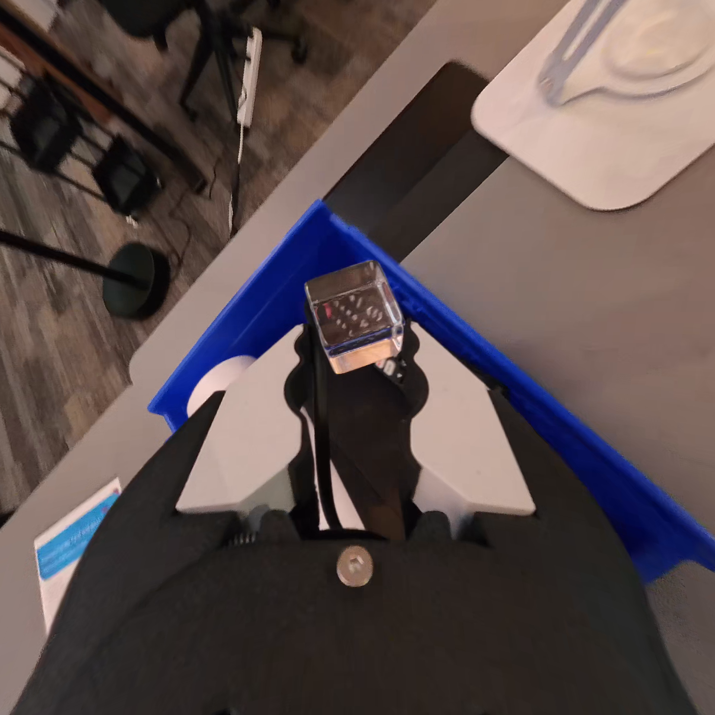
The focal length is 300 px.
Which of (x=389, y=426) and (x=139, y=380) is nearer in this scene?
(x=389, y=426)

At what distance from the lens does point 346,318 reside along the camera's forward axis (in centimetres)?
13.2

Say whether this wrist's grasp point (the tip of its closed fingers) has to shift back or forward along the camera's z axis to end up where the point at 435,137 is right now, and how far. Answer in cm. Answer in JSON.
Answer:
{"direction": "forward", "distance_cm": 13.7}

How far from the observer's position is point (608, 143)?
0.232 m

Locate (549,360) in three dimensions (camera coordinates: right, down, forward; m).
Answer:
(0.149, 0.002, 0.234)

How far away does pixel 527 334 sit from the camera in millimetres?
241

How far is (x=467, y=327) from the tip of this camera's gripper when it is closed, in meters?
0.059

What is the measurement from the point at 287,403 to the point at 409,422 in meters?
0.035

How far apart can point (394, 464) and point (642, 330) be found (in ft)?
0.674

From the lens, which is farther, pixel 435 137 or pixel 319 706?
pixel 435 137

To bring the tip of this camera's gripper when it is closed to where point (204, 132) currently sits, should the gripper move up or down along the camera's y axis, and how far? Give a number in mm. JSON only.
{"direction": "up", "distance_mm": 1089}

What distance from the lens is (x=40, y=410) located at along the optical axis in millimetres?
1697

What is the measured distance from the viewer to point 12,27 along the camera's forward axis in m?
0.954

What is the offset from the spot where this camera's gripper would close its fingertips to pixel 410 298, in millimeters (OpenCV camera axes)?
(35, -24, 46)

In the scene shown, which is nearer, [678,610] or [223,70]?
[678,610]

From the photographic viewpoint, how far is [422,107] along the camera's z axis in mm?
298

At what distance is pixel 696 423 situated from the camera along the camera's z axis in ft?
0.651

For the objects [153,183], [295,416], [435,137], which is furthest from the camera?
[153,183]

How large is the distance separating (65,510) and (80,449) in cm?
9.2

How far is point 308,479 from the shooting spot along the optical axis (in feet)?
0.255

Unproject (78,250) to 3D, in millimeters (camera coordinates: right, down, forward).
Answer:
(-1625, -626, 1748)

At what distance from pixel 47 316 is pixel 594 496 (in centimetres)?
258.8

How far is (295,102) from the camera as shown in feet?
4.199

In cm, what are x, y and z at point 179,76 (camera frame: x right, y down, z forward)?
(-94.8, -149.5, 159.6)

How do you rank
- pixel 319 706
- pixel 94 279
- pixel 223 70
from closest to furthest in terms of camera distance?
pixel 319 706 → pixel 223 70 → pixel 94 279

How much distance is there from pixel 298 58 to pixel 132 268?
1.188 meters

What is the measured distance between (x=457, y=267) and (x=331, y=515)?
223 millimetres
